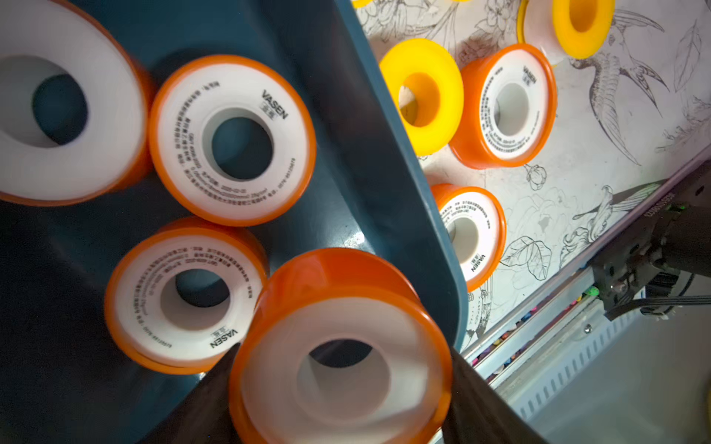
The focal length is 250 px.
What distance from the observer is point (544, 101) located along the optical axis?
17.1 cm

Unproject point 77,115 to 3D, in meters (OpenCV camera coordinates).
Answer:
(-0.122, -0.044, 0.114)

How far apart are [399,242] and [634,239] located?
0.284 meters

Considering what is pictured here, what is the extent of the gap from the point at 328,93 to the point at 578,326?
33.4cm

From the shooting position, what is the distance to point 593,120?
220 millimetres

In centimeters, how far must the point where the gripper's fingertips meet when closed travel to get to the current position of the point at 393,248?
7.5

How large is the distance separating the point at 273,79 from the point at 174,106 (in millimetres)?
42

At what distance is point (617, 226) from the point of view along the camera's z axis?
257mm

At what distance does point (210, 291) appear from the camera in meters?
0.144

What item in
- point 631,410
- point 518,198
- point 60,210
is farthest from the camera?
point 631,410

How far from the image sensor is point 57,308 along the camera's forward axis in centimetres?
10.9

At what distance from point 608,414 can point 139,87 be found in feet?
1.840

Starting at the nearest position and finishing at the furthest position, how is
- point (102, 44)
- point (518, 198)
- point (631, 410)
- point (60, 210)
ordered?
1. point (102, 44)
2. point (60, 210)
3. point (518, 198)
4. point (631, 410)

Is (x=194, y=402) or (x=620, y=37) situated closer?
(x=194, y=402)

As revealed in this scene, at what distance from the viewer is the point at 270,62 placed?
0.439ft

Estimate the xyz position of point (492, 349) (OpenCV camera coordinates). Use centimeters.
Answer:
(14.1, 11.7, 23.6)

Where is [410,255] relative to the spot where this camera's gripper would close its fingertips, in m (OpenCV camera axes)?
(0.038, -0.030, 0.046)

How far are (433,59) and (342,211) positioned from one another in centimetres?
9.6

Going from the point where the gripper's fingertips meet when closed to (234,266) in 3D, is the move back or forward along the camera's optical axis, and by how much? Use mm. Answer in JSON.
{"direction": "forward", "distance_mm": 28}

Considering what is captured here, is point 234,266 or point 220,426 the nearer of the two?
point 220,426

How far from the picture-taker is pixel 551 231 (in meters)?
0.229

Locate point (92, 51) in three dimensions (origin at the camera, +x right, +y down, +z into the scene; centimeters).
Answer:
(-9.6, -5.9, 9.5)

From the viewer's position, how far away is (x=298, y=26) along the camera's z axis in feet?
0.350

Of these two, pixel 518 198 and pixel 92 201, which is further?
pixel 518 198

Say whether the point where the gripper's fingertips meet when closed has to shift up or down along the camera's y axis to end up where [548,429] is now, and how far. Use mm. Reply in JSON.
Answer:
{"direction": "down", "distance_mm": 176}

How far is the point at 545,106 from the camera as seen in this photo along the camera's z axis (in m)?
0.172

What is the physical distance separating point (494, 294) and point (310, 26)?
235mm
